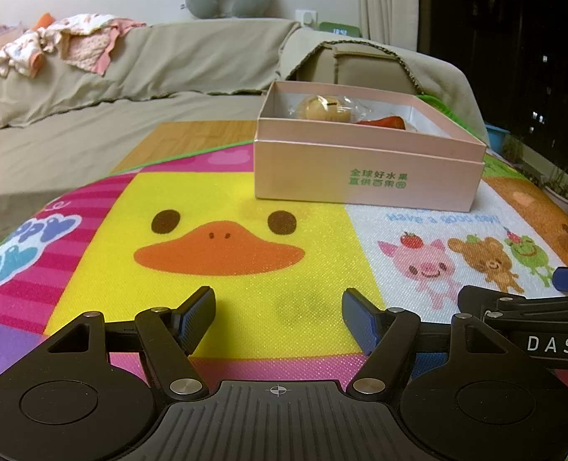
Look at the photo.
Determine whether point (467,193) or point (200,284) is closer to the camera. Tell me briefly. In the comparison between point (467,193) and point (200,284), the closer to the camera is point (200,284).
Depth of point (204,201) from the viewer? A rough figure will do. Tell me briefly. Point (204,201) sits 10 inches from the camera.
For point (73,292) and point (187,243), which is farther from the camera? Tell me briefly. Between point (73,292) and point (187,243), the more distant from the lens is point (187,243).
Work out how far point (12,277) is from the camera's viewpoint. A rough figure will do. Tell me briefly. The distance between the lens and point (12,277) is 6 inches.
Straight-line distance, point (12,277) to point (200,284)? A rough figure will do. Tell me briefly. The distance separating point (12,277) and point (200,284) is roughly 5 inches.
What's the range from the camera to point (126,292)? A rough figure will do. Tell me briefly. Looking through the camera, point (126,292) is about 6 inches away.
